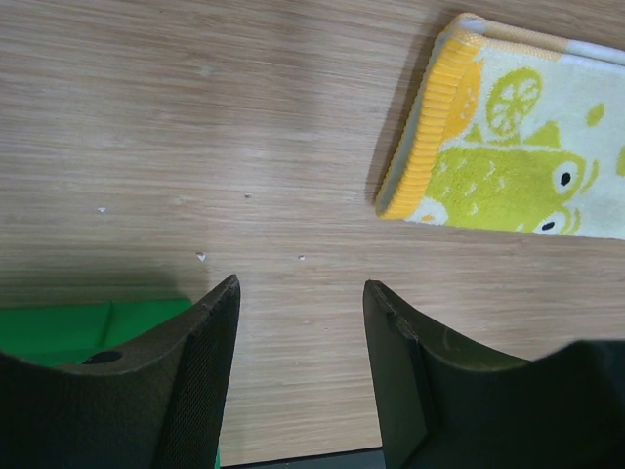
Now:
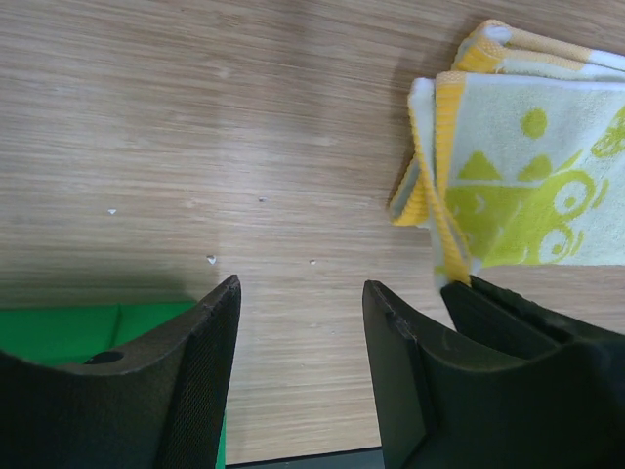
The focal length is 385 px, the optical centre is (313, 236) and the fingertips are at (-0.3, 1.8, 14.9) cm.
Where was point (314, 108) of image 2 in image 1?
[296, 104]
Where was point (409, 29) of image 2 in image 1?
[385, 24]
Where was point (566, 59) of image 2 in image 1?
[543, 49]
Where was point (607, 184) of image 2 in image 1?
[599, 162]
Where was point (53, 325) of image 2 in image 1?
[46, 324]
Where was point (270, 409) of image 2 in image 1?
[269, 409]
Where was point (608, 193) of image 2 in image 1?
[601, 172]
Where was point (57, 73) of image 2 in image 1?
[43, 75]
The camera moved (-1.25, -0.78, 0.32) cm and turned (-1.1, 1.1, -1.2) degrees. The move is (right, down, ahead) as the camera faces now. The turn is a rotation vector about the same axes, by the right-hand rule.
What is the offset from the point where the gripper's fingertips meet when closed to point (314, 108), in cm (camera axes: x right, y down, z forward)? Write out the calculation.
Match in image 1: (296, 104)
Lens distortion: small
Corrected for the turn = (296, 104) rotated by (1.1, -1.1, 1.2) degrees = (291, 95)
Parallax in x = 291 - 314 = -23 px
Pixels from centre = 291 - 313 = -22 px
Depth = (focal length * move right - pixels from centre * move ahead) / parallax = (385 * (-1.25) - (-22) * 0.32) / (-23) = (-481.25 - (-7.04)) / (-23) = -474.21 / (-23) = 20.6 cm
Right of the camera = (x - centre x) * depth / focal length = (314 - 313) * 20.6 / 385 = 0.1 cm
Down from the camera = (y - centre y) * depth / focal length = (108 - 236) * 20.6 / 385 = -6.8 cm
From the fingertips = (right, down, depth) - fingertips = (0.1, -6.8, 20.6) - (-0.3, 1.8, 14.9) = (0.4, -8.6, 5.7) cm
If I closed now, would that point be between the fingertips? no
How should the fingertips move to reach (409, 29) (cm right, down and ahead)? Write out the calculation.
Match in image 1: (385, 24)
Lens distortion: small
Corrected for the turn = (385, 24) rotated by (1.1, -1.1, 1.2) degrees = (383, 17)
Parallax in x = 383 - 409 = -26 px
Pixels from centre = 383 - 313 = 70 px
Depth = (focal length * move right - pixels from centre * move ahead) / parallax = (385 * (-1.25) - 70 * 0.32) / (-26) = (-481.25 - 22.4) / (-26) = -503.65 / (-26) = 19.4 cm
Right of the camera ≈ 4.9 cm
Down from the camera ≈ -10.6 cm
From the fingertips = (right, down, depth) - fingertips = (4.9, -10.6, 19.4) - (-0.3, 1.8, 14.9) = (5.2, -12.4, 4.5) cm
If I closed now, would that point be between the fingertips? no
